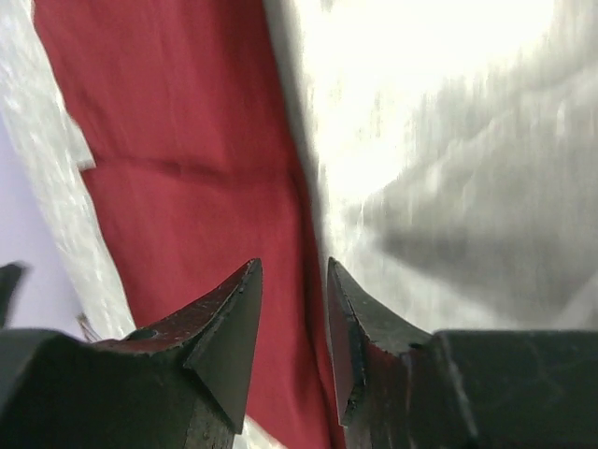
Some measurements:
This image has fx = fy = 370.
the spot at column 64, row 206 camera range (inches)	18.7
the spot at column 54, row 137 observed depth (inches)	15.6
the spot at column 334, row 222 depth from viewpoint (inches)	6.6
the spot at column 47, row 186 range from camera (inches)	19.8
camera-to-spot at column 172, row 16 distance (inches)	6.4
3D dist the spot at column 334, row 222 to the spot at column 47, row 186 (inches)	19.8
